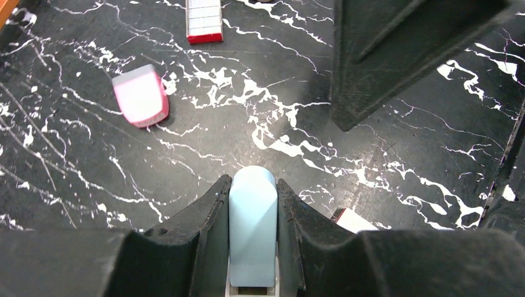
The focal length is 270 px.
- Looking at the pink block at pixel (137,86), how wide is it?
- Around 4.4cm.
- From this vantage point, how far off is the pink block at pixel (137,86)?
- Around 25.4cm.
